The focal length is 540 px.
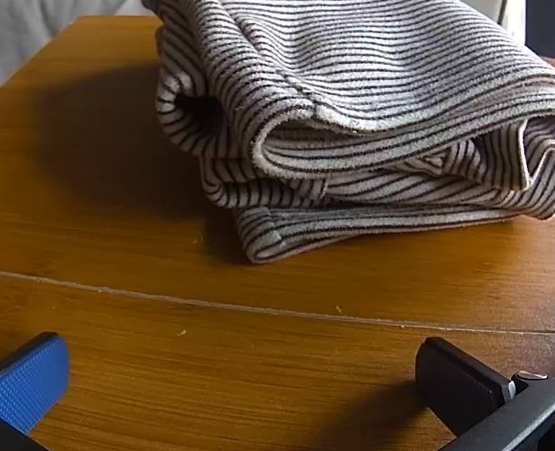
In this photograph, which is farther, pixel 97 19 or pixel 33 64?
pixel 97 19

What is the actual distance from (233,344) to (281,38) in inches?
4.31

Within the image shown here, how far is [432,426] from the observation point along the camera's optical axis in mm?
144

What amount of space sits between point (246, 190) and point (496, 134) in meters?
0.091

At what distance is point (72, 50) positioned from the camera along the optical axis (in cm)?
32.5

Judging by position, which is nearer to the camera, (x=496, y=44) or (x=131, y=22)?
(x=496, y=44)

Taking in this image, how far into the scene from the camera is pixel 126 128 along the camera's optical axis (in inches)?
9.92

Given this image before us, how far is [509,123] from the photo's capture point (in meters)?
0.179

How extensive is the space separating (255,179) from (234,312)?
45mm

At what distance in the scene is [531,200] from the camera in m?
0.196

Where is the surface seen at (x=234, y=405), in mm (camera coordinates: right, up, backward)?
(-12, -50, -146)

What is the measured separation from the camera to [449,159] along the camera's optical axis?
18.0cm

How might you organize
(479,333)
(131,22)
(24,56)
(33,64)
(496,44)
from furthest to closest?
1. (24,56)
2. (131,22)
3. (33,64)
4. (496,44)
5. (479,333)

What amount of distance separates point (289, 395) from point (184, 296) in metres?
0.049

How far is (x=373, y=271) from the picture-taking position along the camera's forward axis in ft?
0.618

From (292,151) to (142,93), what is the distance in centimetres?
14.9

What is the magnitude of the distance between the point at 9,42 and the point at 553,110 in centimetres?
85.5

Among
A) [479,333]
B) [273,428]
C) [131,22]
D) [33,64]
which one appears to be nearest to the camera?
[273,428]

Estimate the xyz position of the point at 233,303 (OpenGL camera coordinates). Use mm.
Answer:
(-14, -25, -175)

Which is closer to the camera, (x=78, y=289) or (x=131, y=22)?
(x=78, y=289)

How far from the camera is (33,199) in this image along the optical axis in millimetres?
208

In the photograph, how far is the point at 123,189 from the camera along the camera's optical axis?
0.217 m

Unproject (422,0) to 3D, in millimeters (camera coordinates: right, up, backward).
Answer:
(67, 101, -224)
